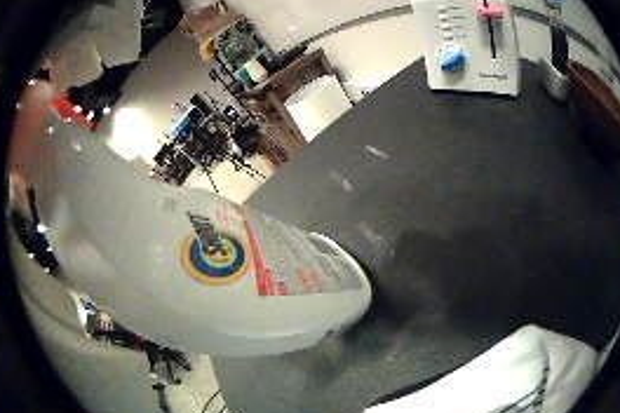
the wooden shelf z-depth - 815 millimeters
